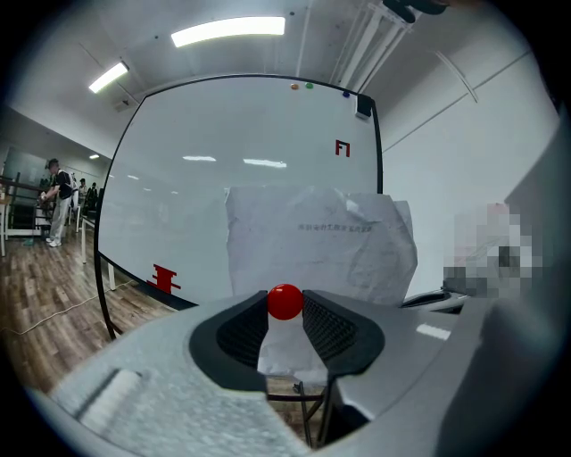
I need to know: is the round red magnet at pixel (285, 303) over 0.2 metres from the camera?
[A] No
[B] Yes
[A] No

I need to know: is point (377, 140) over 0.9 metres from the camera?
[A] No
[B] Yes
[A] No

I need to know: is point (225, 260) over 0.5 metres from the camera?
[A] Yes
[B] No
[B] No

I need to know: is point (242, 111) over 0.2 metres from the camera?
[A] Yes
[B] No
[A] Yes

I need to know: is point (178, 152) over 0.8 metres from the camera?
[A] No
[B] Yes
[A] No

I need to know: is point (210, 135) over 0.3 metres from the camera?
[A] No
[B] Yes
[B] Yes

